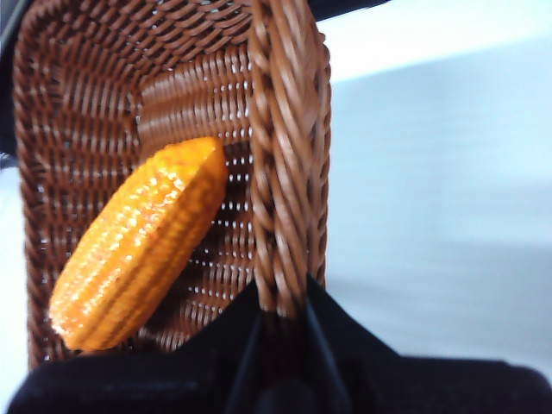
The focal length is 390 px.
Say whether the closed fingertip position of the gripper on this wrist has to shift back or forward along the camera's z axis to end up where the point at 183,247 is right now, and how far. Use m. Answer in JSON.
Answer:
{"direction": "forward", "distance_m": 0.057}

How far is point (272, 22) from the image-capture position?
107 millimetres

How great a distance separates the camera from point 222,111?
205 mm

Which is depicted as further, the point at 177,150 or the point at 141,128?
the point at 141,128

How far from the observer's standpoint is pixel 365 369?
0.063 metres

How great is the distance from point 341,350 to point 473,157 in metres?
0.248

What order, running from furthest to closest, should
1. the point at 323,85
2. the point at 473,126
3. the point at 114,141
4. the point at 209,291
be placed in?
the point at 473,126
the point at 114,141
the point at 209,291
the point at 323,85

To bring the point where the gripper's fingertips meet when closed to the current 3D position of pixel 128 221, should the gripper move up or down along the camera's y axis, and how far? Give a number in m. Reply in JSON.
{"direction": "up", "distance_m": 0.023}

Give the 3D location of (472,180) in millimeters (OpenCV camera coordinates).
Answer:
(135, -18, 279)

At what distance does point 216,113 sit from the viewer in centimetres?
20.8

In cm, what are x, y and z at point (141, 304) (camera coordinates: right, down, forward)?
(-6.7, 4.7, 18.5)

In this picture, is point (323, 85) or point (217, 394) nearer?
point (217, 394)

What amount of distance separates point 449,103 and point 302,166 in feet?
0.826

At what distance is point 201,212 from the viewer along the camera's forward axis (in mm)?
177

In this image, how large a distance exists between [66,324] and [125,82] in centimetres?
14.5

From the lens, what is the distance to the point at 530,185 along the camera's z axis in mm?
257

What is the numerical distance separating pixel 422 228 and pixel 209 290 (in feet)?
0.540

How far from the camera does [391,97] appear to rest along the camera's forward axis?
345mm

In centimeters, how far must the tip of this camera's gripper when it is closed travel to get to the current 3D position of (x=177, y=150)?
9.1

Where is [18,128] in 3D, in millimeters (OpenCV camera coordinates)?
(-146, -43, 215)

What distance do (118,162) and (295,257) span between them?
0.595ft

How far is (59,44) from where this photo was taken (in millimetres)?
217

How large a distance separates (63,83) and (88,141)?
35mm

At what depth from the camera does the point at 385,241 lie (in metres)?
0.299

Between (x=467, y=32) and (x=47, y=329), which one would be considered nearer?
(x=47, y=329)

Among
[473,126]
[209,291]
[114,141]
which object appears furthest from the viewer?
[473,126]

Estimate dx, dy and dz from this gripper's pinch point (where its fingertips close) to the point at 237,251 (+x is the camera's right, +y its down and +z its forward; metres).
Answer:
(-0.024, -0.006, 0.074)
